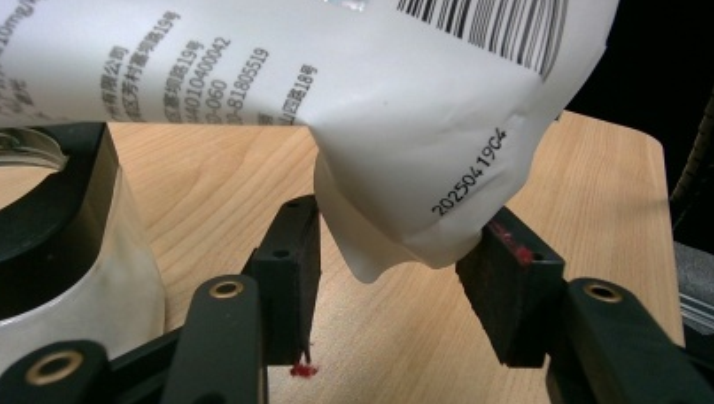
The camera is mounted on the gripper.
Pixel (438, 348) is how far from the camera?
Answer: 15.4cm.
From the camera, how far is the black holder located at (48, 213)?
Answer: 8.0cm.
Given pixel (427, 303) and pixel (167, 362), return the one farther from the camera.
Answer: Pixel (427, 303).
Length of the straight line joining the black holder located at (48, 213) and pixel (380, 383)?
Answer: 11.6cm.
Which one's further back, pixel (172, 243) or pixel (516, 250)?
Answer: Pixel (172, 243).
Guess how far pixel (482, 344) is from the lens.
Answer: 15.8cm.
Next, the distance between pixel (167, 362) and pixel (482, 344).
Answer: 13.0cm.
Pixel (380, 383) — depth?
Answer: 14.1cm.
